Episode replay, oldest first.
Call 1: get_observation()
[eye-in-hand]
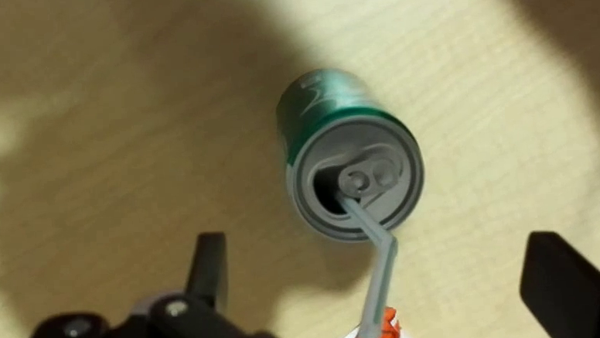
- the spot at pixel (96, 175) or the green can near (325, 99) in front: The green can near (325, 99).
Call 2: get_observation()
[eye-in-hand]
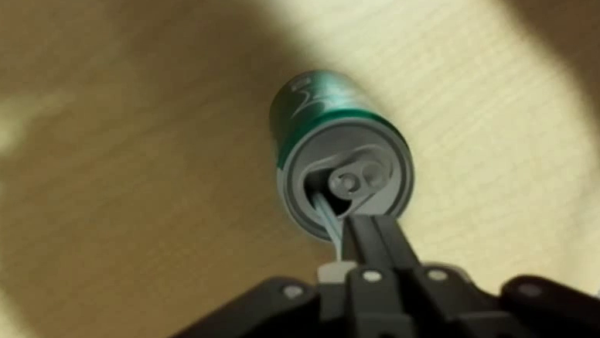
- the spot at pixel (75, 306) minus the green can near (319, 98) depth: 10.1 centimeters.
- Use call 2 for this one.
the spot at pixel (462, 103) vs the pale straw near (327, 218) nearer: The pale straw near (327, 218).
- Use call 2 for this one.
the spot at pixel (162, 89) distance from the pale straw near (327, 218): 14.1 centimeters.
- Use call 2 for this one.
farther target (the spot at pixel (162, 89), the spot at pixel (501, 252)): The spot at pixel (501, 252).
